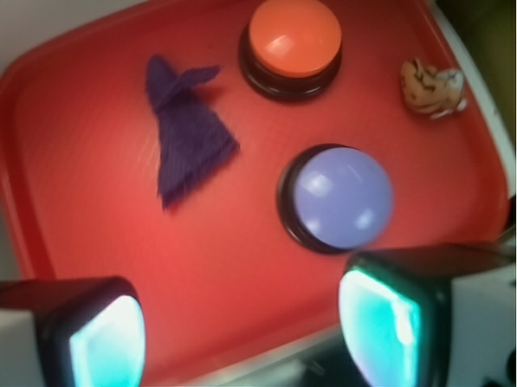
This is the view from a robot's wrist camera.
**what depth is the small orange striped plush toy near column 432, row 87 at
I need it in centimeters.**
20cm

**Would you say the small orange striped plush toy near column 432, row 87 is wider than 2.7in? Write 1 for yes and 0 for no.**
0

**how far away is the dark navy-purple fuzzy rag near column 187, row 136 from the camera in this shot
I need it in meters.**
0.21m

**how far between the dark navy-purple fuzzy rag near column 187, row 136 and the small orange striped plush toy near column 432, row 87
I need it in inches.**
8in

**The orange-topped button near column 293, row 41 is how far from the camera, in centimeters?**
19cm

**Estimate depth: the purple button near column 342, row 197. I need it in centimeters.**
19cm

